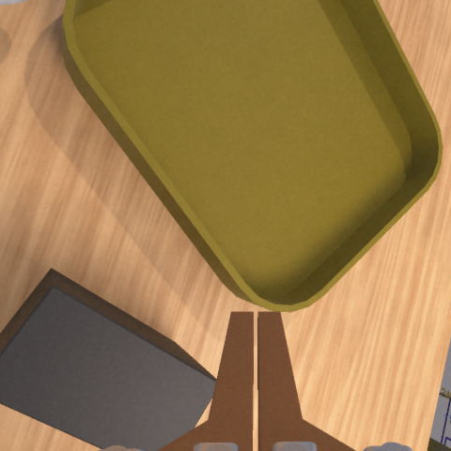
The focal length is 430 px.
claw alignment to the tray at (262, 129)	0.5 cm to the right; 2.5 cm up.
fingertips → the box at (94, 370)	10.6 cm.
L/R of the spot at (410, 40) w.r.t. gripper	Right.
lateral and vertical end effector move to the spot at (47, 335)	8.4 cm to the left; 3.8 cm down.
